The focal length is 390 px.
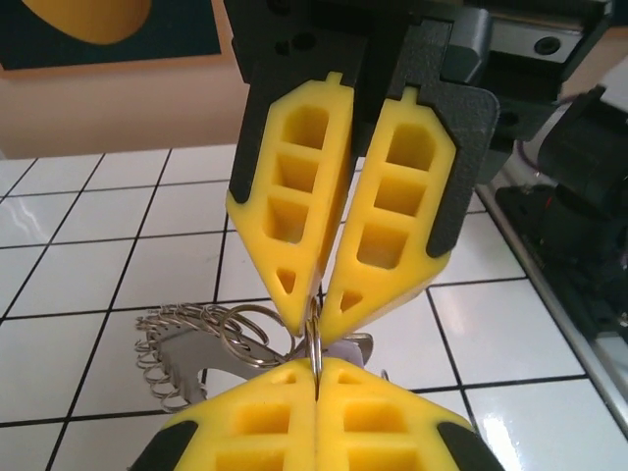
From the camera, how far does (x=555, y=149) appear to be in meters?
0.315

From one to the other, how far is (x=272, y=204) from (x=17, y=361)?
35.3 centimetres

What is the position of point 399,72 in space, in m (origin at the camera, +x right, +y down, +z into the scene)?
(0.021, -0.039, 0.092)

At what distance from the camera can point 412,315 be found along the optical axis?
344 millimetres

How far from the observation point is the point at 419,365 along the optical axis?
0.310 m

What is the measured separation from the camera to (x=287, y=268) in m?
0.096

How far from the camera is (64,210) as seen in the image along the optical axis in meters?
0.479

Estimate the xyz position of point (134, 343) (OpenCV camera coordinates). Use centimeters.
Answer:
(-15.3, 9.2, 33.4)

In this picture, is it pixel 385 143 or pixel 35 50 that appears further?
pixel 35 50

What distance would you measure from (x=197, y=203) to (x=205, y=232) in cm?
5.6

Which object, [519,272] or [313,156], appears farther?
[519,272]

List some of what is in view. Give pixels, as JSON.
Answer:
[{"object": "keyring", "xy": [315, 339]}]

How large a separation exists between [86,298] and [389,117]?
0.379m

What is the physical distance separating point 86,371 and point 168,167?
12.03 inches

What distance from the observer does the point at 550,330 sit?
1.071 ft

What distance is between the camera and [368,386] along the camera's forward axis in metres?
0.077

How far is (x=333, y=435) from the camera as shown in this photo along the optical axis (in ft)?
0.200

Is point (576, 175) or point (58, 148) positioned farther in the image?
point (58, 148)
